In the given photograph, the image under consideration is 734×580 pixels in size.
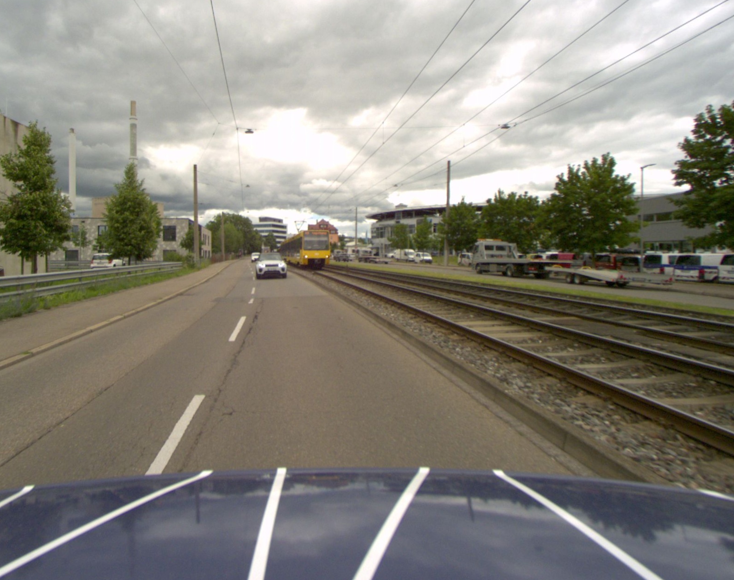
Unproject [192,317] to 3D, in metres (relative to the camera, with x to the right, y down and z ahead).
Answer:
(-4.67, 0.79, 10.91)

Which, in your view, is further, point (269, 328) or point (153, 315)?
point (153, 315)

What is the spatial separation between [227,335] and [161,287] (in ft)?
40.7

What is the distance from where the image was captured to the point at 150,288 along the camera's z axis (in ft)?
62.8

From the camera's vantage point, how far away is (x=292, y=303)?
14667mm

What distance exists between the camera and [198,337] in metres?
8.39

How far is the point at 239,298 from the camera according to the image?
626 inches

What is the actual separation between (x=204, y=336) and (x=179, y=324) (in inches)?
74.3

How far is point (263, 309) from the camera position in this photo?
12660 mm

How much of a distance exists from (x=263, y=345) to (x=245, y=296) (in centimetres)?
929

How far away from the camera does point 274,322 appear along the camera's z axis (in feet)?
33.3

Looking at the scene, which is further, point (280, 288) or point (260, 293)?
point (280, 288)

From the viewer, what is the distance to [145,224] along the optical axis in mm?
24370

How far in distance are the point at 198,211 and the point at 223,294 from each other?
33228 mm

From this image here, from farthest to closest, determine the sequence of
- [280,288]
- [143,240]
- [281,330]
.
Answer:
1. [143,240]
2. [280,288]
3. [281,330]

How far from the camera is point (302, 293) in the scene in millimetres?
18429

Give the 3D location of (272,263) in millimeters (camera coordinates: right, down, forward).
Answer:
(-5663, -1597, 25239)

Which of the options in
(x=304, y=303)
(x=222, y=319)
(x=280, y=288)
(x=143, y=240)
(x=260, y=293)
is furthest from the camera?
(x=143, y=240)

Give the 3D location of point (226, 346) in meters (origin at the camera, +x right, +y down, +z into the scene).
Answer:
(-2.60, 1.07, 7.68)

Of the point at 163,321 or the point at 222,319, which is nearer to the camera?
the point at 163,321

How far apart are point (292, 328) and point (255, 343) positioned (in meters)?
1.47

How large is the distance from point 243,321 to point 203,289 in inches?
412

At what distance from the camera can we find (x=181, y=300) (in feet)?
50.2
